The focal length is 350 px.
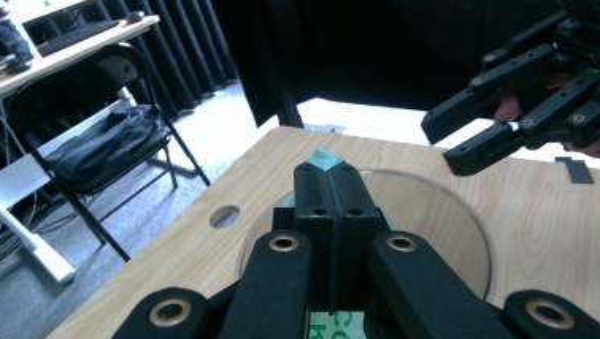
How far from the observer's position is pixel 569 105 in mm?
191

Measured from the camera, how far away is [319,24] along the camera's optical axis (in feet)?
4.79

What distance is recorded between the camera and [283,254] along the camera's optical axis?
0.229ft

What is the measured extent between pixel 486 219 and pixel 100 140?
3.762 ft

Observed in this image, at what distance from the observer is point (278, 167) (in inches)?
23.73

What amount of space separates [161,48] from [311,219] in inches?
91.68

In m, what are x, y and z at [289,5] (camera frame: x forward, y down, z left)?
(1.450, -0.686, 0.044)

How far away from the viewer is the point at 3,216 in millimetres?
1417

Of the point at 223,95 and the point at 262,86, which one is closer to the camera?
the point at 262,86

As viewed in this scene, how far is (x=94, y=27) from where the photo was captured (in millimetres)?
1455

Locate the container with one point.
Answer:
(462, 217)

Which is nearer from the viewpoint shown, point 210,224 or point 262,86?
point 210,224

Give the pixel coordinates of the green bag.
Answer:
(323, 156)

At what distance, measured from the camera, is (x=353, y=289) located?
84 millimetres

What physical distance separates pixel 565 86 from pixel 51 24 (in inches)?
77.62

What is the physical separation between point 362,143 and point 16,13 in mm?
1592

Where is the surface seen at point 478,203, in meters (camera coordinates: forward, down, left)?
(0.437, 0.043, -0.224)

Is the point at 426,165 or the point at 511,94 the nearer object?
the point at 511,94

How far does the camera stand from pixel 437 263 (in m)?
0.07
